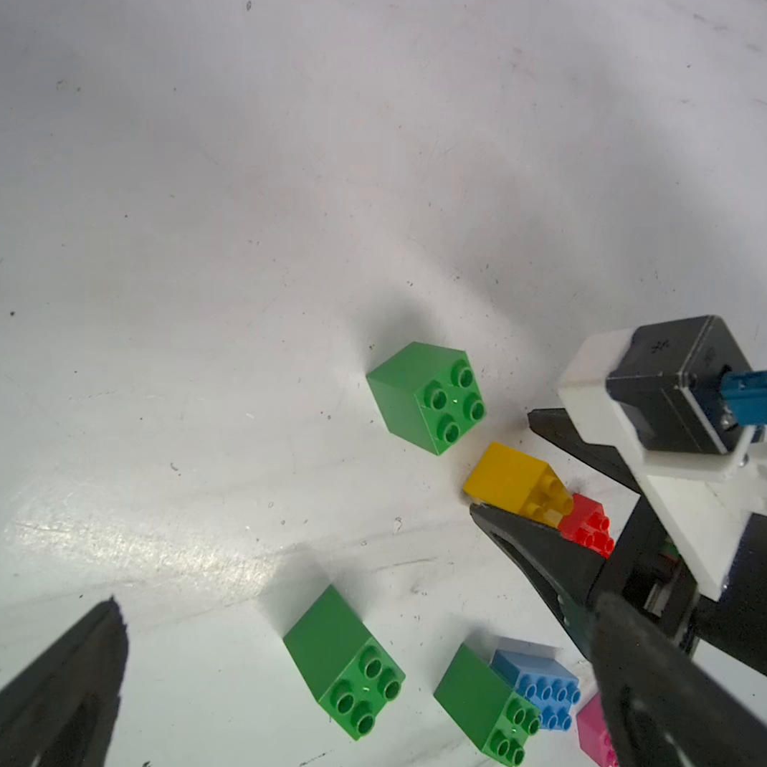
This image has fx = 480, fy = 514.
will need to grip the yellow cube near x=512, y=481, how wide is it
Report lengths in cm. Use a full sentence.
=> Side to side, the width of the yellow cube near x=512, y=481 is about 2.9 cm.
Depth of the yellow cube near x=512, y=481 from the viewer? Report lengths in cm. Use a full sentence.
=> The estimated depth of the yellow cube near x=512, y=481 from the camera is 25.3 cm.
